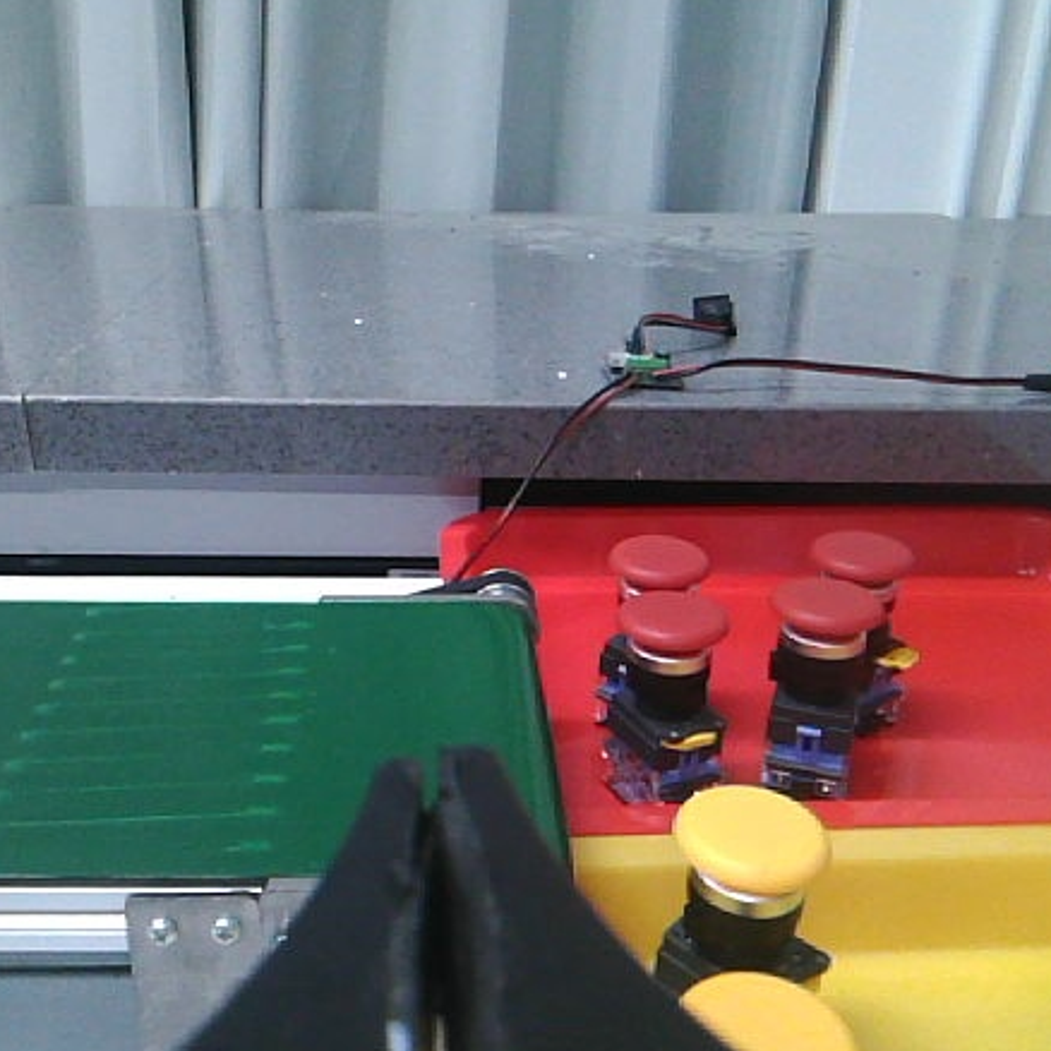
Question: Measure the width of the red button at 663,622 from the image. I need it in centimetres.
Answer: About 3.5 centimetres

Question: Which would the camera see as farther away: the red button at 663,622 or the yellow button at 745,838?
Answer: The red button

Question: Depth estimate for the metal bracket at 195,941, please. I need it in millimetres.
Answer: About 295 millimetres

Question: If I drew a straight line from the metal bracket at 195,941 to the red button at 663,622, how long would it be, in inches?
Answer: About 7.3 inches

